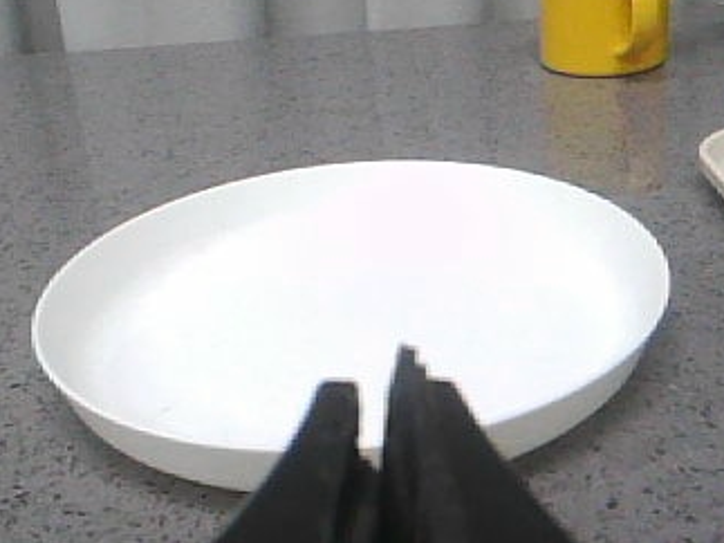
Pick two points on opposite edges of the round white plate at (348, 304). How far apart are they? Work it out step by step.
Real size ≈ 17.4 cm
Edges: (36, 359), (672, 279)
Size in the image = sqrt((672 - 36)^2 + (359 - 279)^2) = 641 px
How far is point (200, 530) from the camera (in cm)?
25.4
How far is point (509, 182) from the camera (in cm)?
39.5
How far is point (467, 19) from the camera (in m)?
0.729
